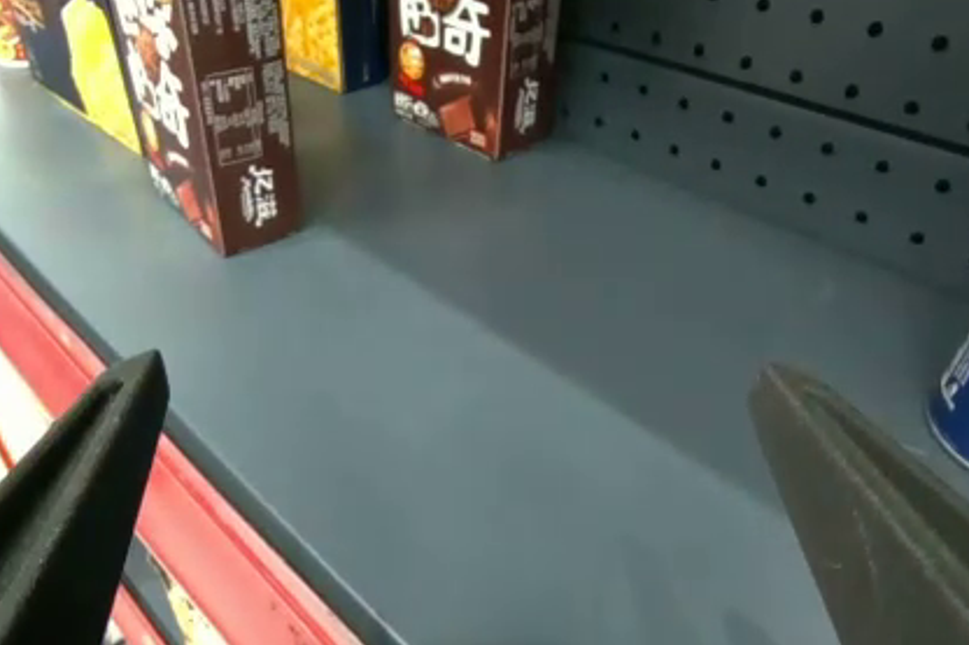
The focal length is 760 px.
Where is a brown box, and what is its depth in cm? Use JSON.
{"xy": [471, 29], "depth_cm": 38.8}
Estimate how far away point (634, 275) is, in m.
0.346
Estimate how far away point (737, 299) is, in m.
0.333
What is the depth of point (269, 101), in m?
0.322
